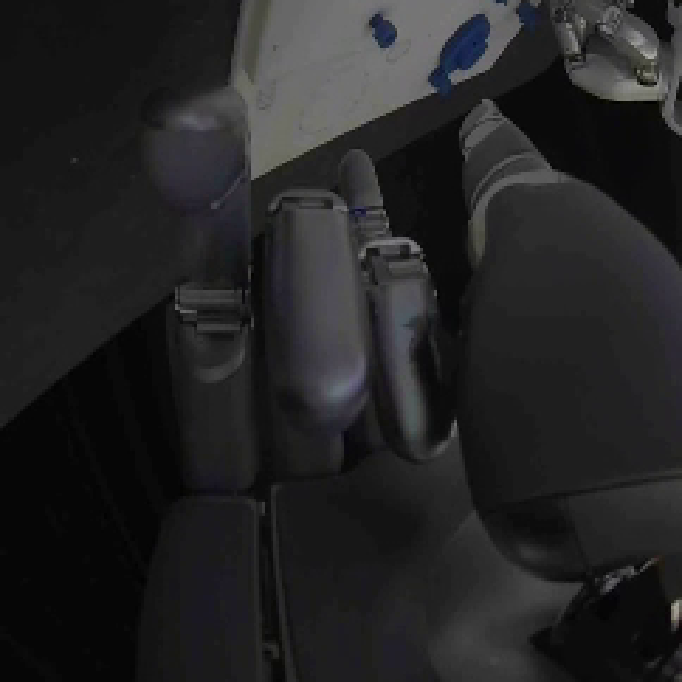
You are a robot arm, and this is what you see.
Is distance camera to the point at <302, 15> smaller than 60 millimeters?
no
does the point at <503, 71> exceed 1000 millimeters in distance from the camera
no
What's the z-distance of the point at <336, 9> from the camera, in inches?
6.3 inches or so.
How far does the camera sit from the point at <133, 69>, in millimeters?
It's 146 millimeters away.
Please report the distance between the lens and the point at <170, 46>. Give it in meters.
Close to 0.148 meters.
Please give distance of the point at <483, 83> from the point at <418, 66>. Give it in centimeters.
Straight line: 25.1 centimeters.
